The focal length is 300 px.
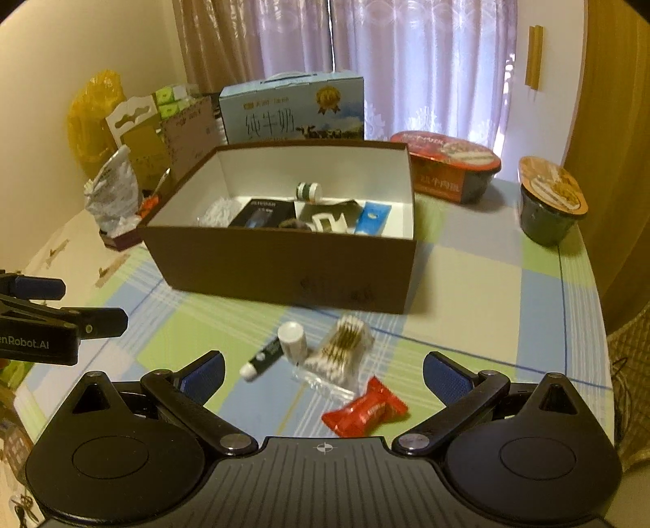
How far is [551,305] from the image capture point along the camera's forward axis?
33.5cm

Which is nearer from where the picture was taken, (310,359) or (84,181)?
(310,359)

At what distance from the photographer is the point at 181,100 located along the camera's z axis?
114.7 centimetres

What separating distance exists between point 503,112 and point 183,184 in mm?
1316

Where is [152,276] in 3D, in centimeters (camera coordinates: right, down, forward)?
(-28.1, -0.8, 44.3)

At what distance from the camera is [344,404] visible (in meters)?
0.288

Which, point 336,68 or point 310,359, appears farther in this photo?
point 336,68

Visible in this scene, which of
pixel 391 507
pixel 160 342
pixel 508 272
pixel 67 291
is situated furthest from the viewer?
pixel 67 291

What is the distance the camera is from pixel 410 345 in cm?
32.9

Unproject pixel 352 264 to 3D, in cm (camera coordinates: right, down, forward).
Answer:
(2.9, -1.7, 30.8)

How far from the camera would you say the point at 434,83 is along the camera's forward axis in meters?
1.066

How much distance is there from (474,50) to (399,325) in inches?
49.63

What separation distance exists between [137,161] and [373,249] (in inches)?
48.83

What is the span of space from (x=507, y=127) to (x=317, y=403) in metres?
1.385

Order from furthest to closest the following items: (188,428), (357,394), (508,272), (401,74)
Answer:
(401,74)
(508,272)
(357,394)
(188,428)

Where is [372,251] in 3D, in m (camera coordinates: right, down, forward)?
(0.047, -0.029, 0.290)

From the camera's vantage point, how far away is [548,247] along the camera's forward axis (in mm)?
410

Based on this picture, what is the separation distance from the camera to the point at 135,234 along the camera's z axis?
3.128 ft

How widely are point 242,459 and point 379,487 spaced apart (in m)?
0.027

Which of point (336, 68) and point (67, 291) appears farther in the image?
point (336, 68)

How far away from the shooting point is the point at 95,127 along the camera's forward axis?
39.99 inches

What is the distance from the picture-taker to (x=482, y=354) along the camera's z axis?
306 mm

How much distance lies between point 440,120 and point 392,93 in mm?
261
